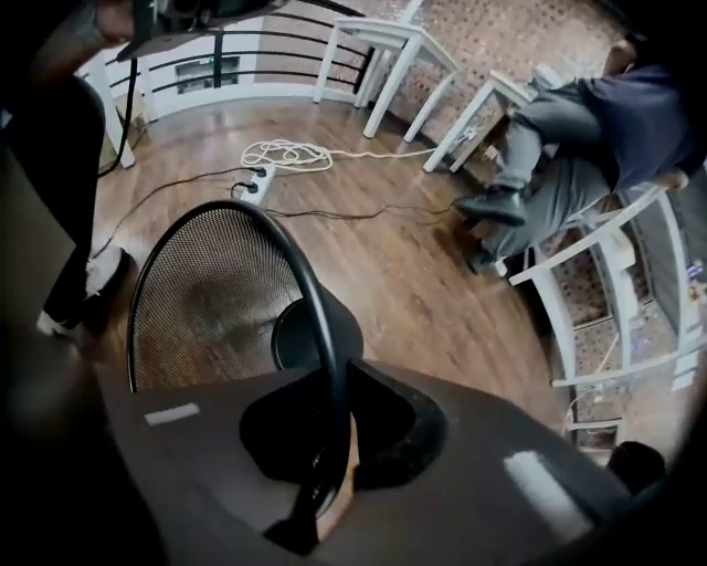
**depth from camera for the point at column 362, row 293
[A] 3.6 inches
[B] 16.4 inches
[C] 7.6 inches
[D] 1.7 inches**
[B] 16.4 inches

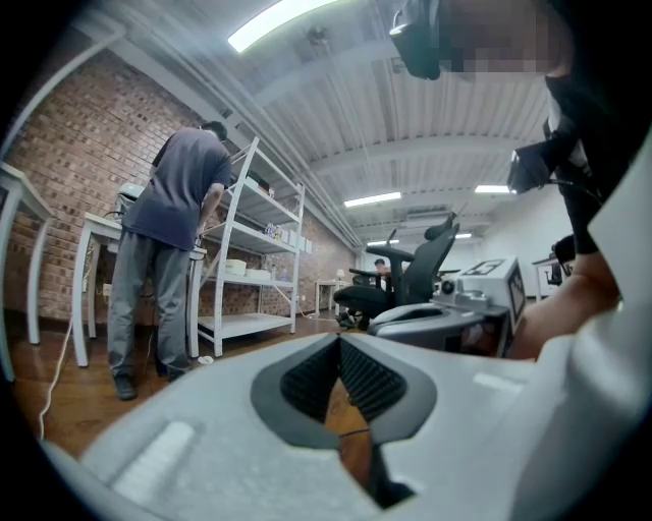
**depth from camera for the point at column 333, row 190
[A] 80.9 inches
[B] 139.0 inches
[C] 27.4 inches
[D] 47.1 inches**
[B] 139.0 inches

